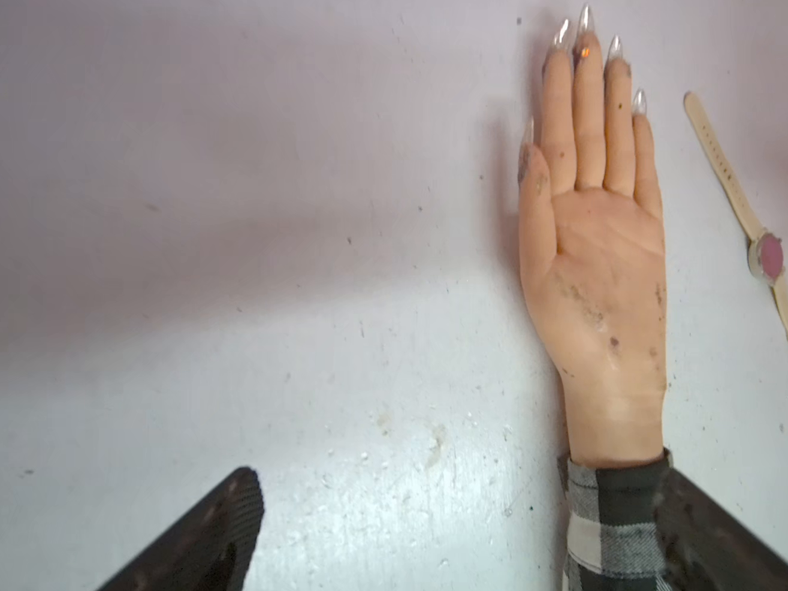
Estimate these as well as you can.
how far the plaid sleeve @ [607, 540] from gripper fingers
In mm, please. Return JSON. -> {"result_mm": 131}
how far the watch @ [766, 256] from gripper fingers
In mm, please. Return JSON. -> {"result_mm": 306}
